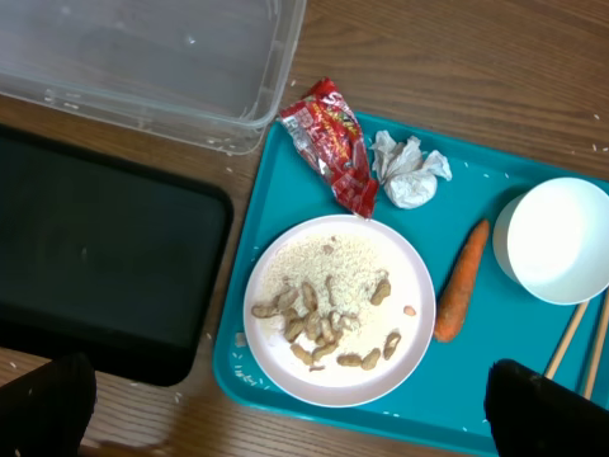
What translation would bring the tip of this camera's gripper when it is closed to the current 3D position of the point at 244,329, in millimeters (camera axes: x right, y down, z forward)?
(-55, 65, 306)

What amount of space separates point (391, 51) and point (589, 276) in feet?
0.97

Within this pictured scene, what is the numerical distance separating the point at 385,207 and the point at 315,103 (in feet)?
0.41

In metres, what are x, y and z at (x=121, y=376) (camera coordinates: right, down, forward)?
(-0.175, 0.141, 0.386)

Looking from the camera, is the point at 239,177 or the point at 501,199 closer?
the point at 239,177

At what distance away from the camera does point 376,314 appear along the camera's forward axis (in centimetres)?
41.2

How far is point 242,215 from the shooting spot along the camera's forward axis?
0.41 metres

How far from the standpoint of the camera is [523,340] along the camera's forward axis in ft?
1.43

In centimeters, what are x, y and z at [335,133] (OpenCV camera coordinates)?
(2.9, -8.9, 38.9)

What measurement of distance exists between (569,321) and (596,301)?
3.8 centimetres

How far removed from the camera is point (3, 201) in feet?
1.25

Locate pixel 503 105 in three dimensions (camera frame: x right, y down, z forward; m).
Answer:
(0.207, -0.128, 0.435)

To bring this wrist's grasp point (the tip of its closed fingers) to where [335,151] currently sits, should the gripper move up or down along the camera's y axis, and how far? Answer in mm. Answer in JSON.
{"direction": "up", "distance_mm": 106}

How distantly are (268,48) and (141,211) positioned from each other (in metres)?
0.20

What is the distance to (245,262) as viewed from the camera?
40.0 cm

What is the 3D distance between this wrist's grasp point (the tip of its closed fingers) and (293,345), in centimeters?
31.8

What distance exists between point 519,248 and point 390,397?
200 mm

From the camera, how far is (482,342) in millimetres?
432

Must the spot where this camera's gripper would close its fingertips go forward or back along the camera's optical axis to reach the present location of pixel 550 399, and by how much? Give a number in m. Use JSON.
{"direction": "back", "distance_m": 0.020}

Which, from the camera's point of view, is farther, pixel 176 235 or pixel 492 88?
pixel 492 88

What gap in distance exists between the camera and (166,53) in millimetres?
394

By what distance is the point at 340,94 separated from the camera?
383 mm

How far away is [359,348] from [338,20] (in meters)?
0.33

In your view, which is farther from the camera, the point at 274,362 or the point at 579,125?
the point at 579,125

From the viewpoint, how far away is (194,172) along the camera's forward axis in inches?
15.81
